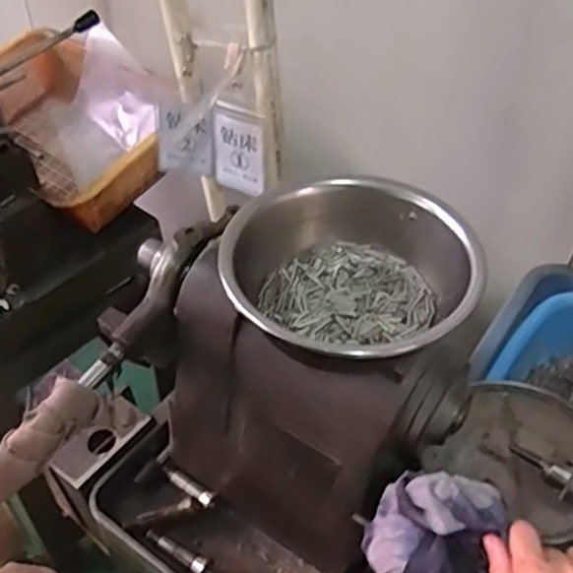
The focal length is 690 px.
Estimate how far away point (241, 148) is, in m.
0.727
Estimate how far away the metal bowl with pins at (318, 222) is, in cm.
50.4
